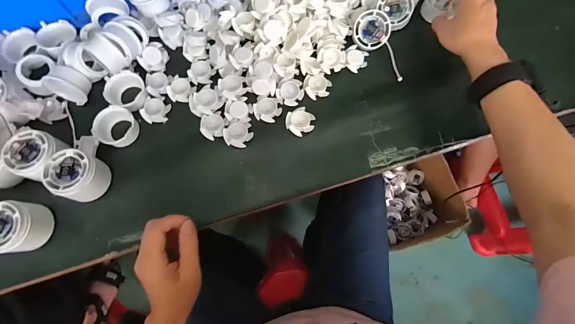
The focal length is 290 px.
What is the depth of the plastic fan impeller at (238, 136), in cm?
40.7
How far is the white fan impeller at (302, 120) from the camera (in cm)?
41.6
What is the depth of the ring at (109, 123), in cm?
40.3
